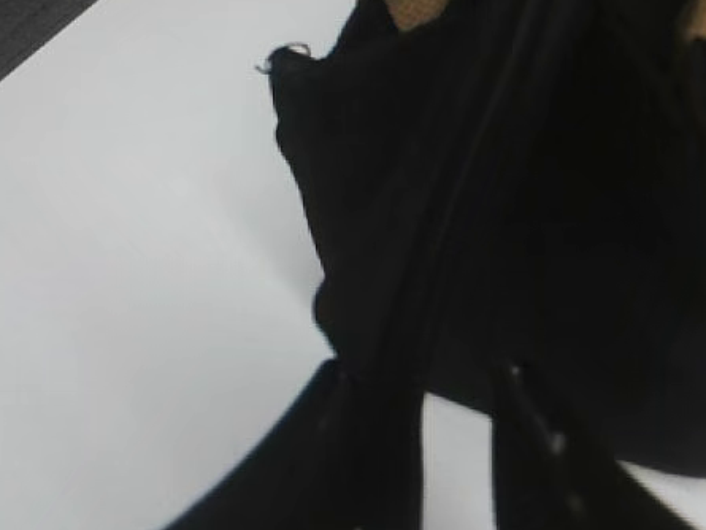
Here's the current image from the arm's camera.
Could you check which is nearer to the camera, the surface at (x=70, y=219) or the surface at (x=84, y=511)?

The surface at (x=84, y=511).

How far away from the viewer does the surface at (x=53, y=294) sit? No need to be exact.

Approx. 352 millimetres.

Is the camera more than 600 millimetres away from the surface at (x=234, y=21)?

Nope.

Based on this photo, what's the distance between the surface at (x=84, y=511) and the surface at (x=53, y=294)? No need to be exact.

Approx. 93 millimetres.

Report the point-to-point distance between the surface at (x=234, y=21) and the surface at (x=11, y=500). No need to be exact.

Approx. 228 millimetres.

